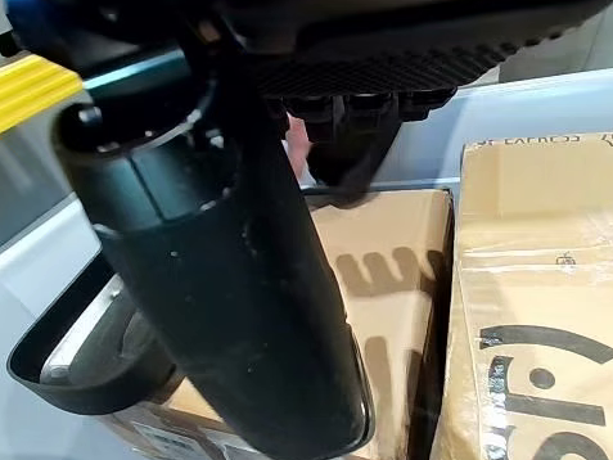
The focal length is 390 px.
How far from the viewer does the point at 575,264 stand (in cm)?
19.2

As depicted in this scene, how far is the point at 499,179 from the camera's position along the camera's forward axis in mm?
247

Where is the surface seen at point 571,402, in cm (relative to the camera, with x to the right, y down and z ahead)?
(10.7, 7.0, 15.1)

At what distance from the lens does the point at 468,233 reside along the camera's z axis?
0.224 metres

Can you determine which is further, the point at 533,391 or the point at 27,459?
the point at 27,459

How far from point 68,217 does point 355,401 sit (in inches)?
13.25

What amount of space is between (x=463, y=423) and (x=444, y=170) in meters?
0.240

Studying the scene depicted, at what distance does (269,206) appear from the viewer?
5.7 centimetres

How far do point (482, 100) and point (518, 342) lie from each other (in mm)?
212

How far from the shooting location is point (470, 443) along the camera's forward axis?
0.499 ft

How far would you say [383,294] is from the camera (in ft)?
0.799

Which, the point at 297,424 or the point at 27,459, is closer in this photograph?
the point at 297,424

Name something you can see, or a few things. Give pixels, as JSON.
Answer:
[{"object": "smaller carton", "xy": [585, 337]}, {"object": "larger carton", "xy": [387, 258]}]

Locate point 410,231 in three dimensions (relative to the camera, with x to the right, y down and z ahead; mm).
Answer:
(75, 1, 274)

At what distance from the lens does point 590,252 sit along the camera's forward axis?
19.5 cm

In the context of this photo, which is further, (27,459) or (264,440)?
(27,459)

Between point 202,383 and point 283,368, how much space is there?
1.5 centimetres

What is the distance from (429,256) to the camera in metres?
0.256
